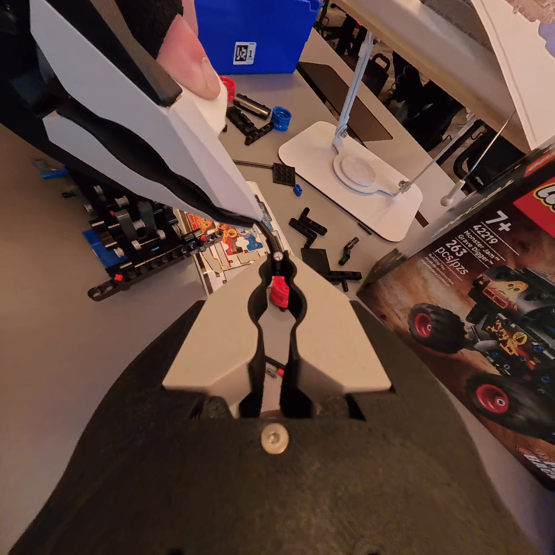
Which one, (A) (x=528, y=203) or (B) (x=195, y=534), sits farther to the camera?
(A) (x=528, y=203)

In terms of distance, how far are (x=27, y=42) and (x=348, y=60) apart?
2.51 m

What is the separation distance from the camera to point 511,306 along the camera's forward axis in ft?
0.54

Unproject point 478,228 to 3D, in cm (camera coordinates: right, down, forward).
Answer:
(13.4, -3.3, 15.6)

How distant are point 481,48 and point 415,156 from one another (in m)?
0.30

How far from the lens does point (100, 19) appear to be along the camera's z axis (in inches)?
2.65

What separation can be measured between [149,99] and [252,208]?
0.06 m

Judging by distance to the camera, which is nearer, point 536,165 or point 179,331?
point 179,331

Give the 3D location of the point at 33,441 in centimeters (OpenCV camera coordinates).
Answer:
(-15.4, 10.4, 14.7)

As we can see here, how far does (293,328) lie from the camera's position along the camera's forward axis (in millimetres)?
81

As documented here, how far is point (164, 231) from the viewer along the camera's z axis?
192 mm

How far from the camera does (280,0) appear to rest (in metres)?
0.35

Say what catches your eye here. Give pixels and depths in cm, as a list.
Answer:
- blue bin [255,36]: 37.2 cm

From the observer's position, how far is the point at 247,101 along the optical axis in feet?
1.19

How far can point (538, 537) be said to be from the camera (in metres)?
0.21

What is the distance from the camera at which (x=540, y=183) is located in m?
0.13

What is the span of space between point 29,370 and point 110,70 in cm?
19.6

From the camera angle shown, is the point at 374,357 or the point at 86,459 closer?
the point at 86,459
